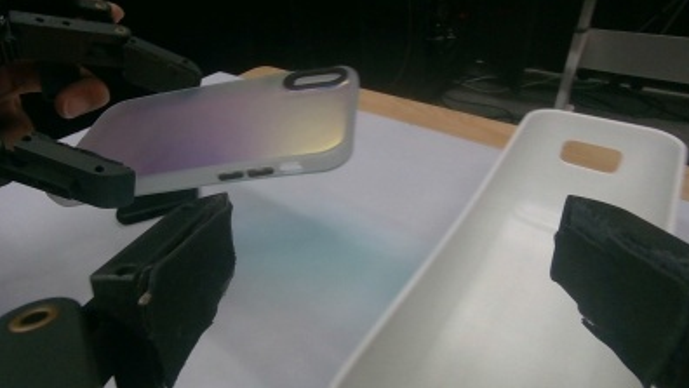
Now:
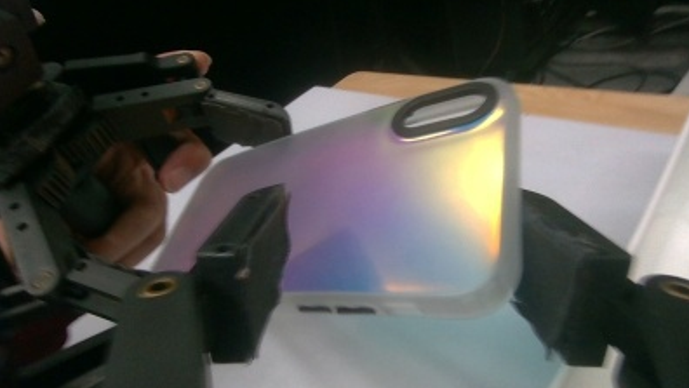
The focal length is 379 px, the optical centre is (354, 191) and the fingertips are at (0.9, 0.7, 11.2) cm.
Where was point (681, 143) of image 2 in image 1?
[507, 149]
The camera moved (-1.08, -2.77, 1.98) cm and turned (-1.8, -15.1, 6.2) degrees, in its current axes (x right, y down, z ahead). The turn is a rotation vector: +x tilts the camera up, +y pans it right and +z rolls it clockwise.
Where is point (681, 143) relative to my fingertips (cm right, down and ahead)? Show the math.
Match in image 1: (507, 149)
Lens distortion: small
With the camera's turn undone = (507, 149) rotated by (1.8, 15.1, -6.2) degrees = (634, 104)
Disparity in x = 634 - 681 = -47 px
Pixels from centre = 634 - 354 = 280 px
Depth = (focal length × move right - pixels from centre × move ahead) / disparity = (379 × (-1.08) - 280 × 1.98) / (-47) = (-409.32 - 554.4) / (-47) = -963.72 / (-47) = 20.5 cm
Right of the camera ≈ 17.9 cm
Down from the camera ≈ -2.6 cm
From the fingertips = (right, down, depth) - fingertips = (17.9, -2.6, 20.5) - (0.9, 0.7, 11.2) = (17.0, -3.3, 9.3) cm
Would closing now pinch that exact spot? no
